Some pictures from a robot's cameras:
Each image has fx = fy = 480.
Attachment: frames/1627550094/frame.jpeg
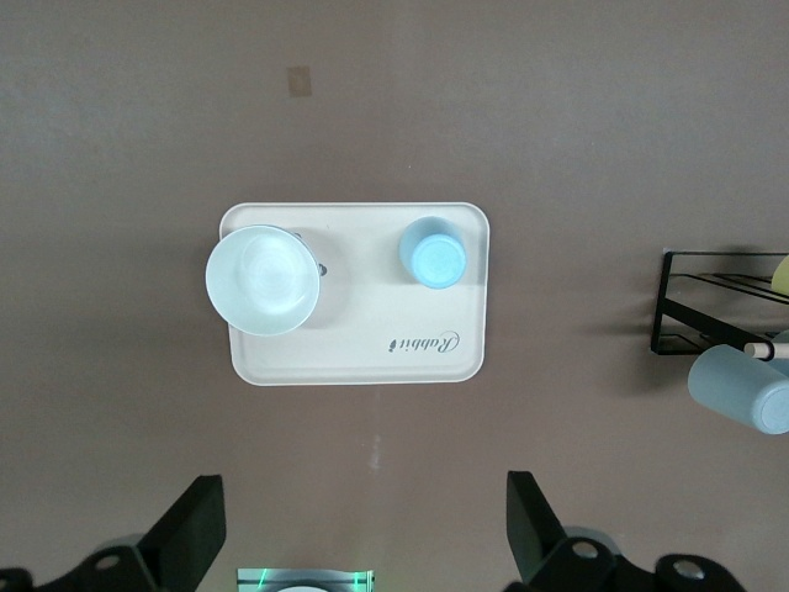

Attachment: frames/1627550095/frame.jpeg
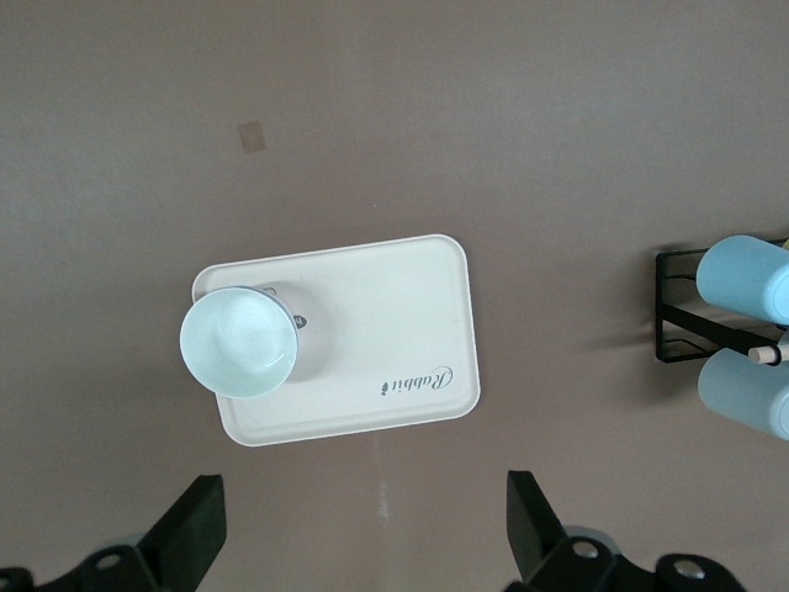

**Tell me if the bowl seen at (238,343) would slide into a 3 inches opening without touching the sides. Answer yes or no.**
No.

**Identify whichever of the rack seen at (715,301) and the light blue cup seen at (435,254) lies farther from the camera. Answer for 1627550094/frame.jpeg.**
The rack.

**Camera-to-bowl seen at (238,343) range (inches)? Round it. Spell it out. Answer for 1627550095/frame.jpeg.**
Twenty-one inches.

